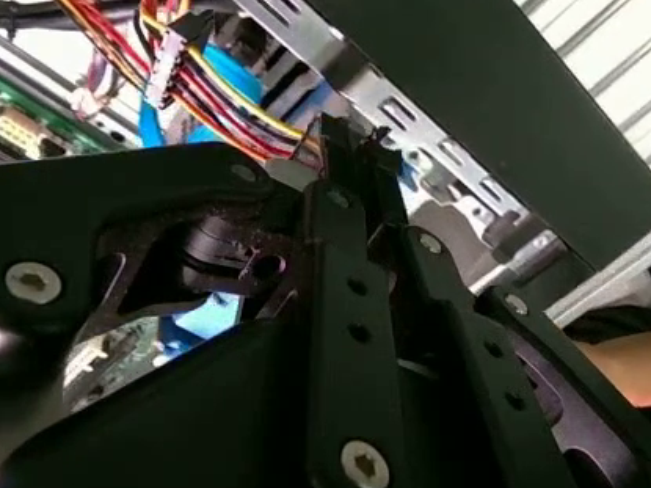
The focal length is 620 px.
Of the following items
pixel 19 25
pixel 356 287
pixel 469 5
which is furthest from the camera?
pixel 19 25

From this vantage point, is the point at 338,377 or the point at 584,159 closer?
the point at 338,377

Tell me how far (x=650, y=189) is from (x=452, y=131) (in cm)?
7.7

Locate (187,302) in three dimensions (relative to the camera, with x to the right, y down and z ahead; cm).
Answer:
(-2.4, 1.0, 10.7)

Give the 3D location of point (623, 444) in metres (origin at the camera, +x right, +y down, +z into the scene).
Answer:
(0.046, 0.031, 0.098)

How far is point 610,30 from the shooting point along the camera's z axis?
360 mm

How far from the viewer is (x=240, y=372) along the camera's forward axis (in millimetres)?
79

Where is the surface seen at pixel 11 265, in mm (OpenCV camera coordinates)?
(-36, 2, 69)

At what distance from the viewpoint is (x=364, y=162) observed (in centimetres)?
15.2

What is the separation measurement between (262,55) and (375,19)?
0.131 m

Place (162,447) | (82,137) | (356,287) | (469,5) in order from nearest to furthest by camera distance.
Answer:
(162,447) → (356,287) → (469,5) → (82,137)

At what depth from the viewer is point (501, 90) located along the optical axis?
172 millimetres

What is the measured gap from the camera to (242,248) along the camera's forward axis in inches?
4.38

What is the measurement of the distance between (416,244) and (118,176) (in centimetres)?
6.0

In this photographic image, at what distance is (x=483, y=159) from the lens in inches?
7.31

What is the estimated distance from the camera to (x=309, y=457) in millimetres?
64

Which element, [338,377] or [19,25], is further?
[19,25]

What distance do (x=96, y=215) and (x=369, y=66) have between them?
0.102 m

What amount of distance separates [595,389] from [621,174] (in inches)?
4.47

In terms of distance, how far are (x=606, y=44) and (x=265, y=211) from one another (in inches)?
12.90

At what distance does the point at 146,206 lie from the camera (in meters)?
0.091

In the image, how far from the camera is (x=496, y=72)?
0.552 ft

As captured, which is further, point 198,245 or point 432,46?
point 432,46
